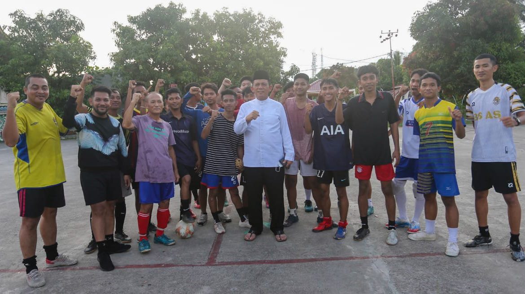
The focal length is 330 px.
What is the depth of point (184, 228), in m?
4.117
